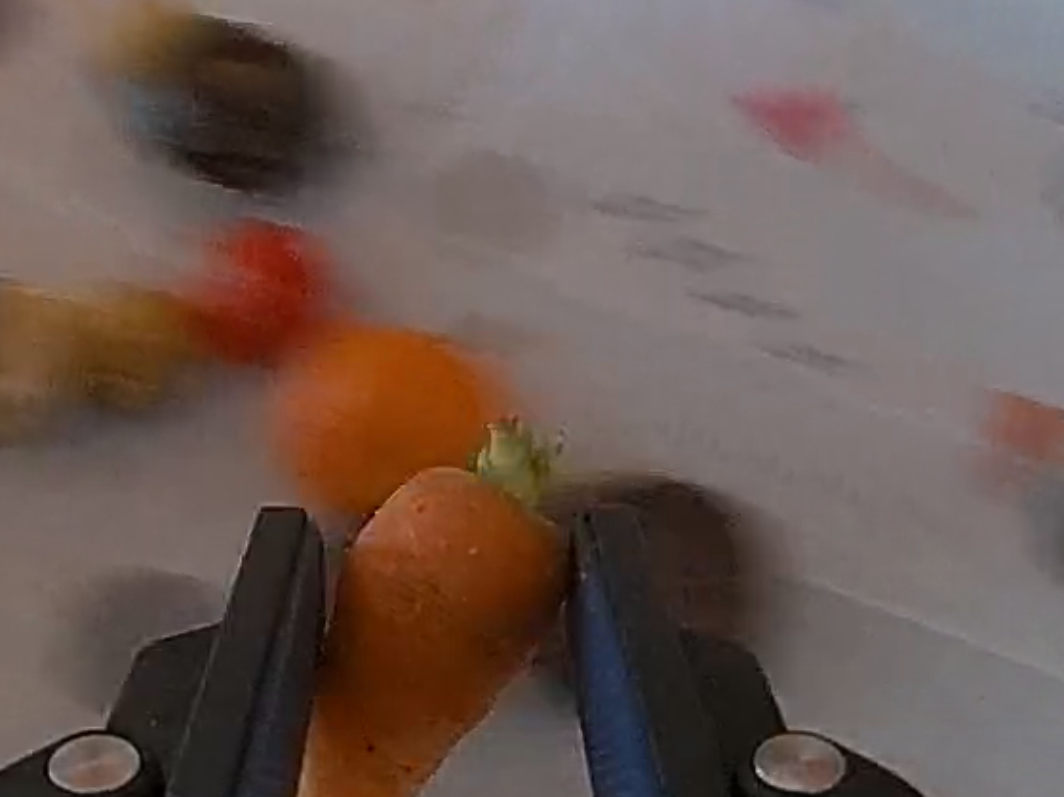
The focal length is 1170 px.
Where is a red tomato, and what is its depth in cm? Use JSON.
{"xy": [259, 286], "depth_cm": 23.3}
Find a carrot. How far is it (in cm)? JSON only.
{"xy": [450, 579], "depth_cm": 11.1}
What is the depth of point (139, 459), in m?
0.232
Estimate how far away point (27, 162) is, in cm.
28.2
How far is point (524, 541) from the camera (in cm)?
11.4
